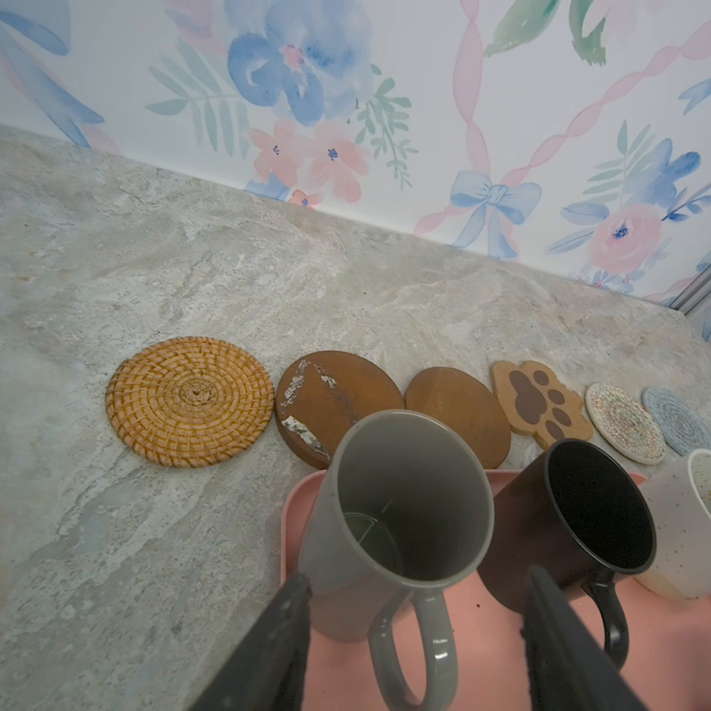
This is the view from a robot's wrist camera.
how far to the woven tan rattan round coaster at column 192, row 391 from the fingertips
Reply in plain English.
That's about 255 millimeters.
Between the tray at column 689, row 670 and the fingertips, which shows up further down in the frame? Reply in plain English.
In the frame, the tray at column 689, row 670 appears further down.
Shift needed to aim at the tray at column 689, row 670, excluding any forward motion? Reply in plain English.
220 millimeters right and 250 millimeters down, then it's aligned.
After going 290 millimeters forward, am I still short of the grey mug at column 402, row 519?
no
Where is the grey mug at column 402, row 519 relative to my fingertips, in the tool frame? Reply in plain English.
The fingertips will meet the grey mug at column 402, row 519 after a gripper-frame move of 3 millimeters left, 117 millimeters down and 132 millimeters forward.
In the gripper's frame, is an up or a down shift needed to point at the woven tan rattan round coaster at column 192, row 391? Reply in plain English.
To aim directly at the woven tan rattan round coaster at column 192, row 391, the end effector must shift, in its own frame, down.
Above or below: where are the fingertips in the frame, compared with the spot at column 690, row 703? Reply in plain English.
The fingertips appear above the spot at column 690, row 703 in the frame.
